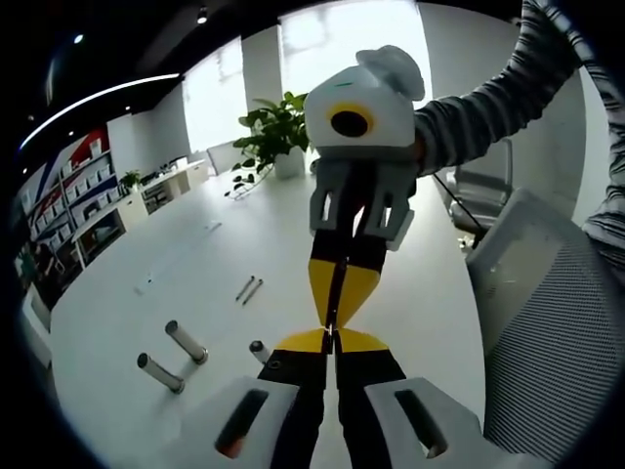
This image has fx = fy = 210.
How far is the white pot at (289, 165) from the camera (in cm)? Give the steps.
Real size ≈ 11.9 cm
Opposite edges: (274, 166), (303, 160)
Size in the image = √((303 − 274)² + (166 − 160)²) = 30 px
Depth = focal length × real size ÷ size in the image = 210 × 11.9 ÷ 30 = 83.3 cm
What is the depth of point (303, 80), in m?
2.087
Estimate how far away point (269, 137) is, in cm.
69.7
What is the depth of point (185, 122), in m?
3.080
